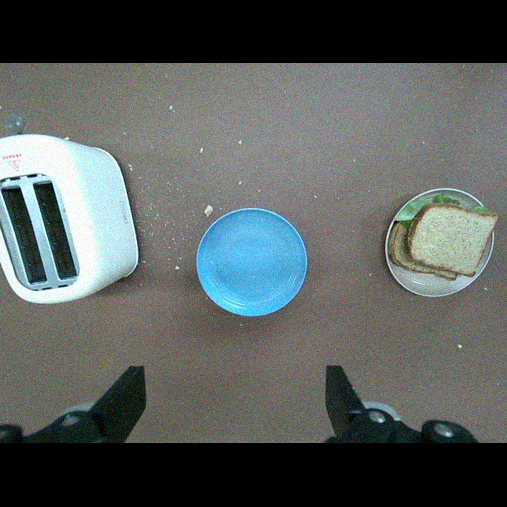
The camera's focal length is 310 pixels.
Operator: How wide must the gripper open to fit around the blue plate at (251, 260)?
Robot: Best guess: 19.7 centimetres.
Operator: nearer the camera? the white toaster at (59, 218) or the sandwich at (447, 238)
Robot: the white toaster
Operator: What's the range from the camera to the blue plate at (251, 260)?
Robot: Around 56.6 centimetres.
